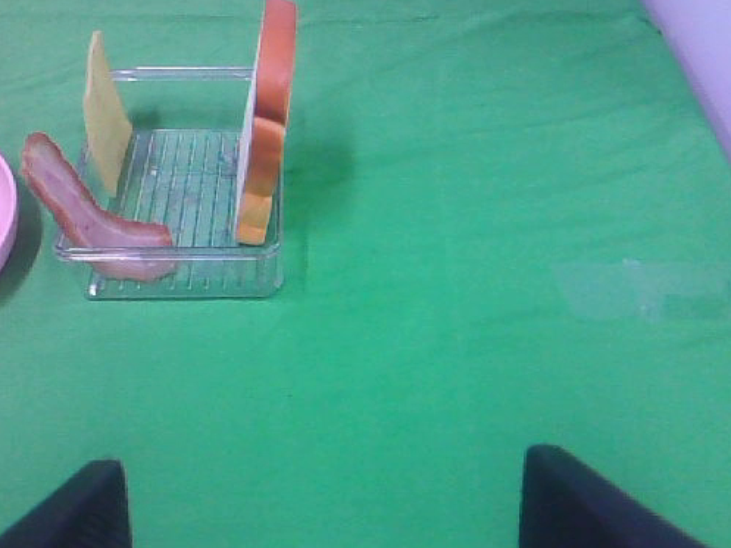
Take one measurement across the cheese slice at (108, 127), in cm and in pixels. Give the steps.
True size ≈ 9.9 cm
Edge pixels: (93, 35), (117, 181)
Apparent size = sqrt((117 - 93)^2 + (181 - 35)^2) = 148 px
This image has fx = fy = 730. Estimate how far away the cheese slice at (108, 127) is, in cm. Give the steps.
Depth = focal length * true size / apparent size = 730 * 9.9 / 148 = 48.8 cm
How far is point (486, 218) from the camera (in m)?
0.51
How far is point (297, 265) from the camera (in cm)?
48.4
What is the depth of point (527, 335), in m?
0.45
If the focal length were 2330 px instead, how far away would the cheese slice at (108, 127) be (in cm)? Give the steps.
Depth = focal length * true size / apparent size = 2330 * 9.9 / 148 = 155.9 cm
